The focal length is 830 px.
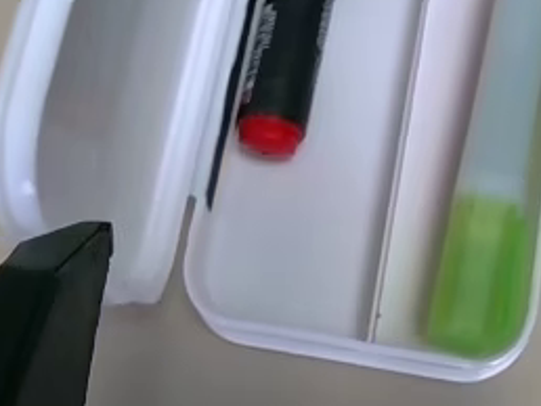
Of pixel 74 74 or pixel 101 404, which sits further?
pixel 101 404

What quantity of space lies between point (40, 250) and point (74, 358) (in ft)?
0.047

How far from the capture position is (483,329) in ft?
0.628

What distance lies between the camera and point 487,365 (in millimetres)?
198

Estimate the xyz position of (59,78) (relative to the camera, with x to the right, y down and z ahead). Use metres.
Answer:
(-0.034, -0.020, 0.135)

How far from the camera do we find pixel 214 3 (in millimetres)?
224

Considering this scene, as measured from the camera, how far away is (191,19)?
0.695ft

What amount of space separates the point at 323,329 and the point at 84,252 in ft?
0.363

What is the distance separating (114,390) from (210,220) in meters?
0.051

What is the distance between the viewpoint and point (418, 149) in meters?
0.222

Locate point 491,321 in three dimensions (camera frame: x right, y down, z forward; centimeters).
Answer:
(5.2, 2.8, 19.1)

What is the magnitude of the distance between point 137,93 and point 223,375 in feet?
0.247

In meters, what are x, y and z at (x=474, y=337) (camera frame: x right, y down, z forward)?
(0.048, 0.032, 0.192)

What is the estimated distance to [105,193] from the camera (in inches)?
6.81

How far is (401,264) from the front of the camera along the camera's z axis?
0.213 m

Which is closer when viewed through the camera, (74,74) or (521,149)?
(74,74)

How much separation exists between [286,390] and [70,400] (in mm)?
113

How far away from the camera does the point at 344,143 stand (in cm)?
22.4

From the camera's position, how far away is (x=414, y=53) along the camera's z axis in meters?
0.229

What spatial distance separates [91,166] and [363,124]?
0.088 metres
